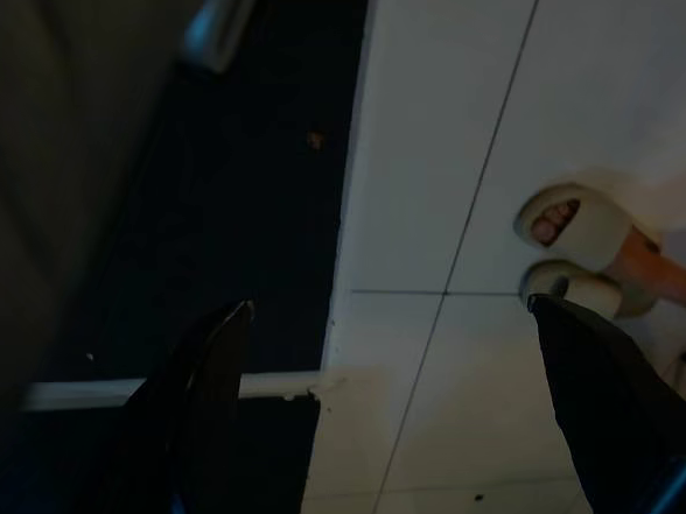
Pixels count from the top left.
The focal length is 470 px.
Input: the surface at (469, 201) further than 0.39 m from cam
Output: yes
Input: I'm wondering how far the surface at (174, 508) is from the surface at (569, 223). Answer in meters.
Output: 0.668 m
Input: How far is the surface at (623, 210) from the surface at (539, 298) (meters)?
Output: 0.643 m
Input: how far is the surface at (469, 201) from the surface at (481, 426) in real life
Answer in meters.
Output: 0.461 m
